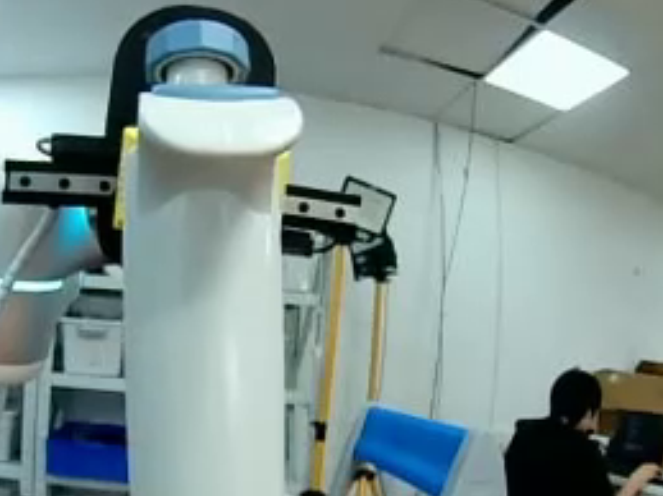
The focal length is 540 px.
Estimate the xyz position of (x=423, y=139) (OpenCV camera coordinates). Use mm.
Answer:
(578, -677, 3269)

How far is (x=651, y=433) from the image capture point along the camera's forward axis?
75.28 inches

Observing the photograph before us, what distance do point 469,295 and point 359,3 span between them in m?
1.740

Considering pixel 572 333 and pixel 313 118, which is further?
pixel 572 333

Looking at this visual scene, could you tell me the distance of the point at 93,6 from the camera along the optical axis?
2184mm

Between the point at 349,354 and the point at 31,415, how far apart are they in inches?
63.84

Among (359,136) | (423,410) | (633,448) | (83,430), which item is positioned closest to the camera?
(633,448)

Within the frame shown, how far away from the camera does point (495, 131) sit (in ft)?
11.091

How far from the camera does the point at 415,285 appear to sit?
303.3 cm

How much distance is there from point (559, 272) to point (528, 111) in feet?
3.496

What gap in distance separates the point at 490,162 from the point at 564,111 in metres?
0.635

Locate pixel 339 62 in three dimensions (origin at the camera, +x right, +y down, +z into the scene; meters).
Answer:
(0.075, -0.987, 2.767)

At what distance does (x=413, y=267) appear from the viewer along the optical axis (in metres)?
3.052

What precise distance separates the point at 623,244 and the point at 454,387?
187.3cm

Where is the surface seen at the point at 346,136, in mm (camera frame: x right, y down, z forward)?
(104, -648, 3112)

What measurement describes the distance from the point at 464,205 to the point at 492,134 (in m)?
0.583

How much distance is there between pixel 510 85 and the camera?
2.791 metres

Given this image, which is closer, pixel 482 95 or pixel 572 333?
pixel 482 95

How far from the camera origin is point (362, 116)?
10.416 ft

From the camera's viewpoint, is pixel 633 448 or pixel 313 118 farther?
pixel 313 118

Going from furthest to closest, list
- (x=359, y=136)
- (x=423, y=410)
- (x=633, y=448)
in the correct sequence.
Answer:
(x=359, y=136) → (x=423, y=410) → (x=633, y=448)

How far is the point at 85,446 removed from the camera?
1.855 metres

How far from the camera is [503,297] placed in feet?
10.554
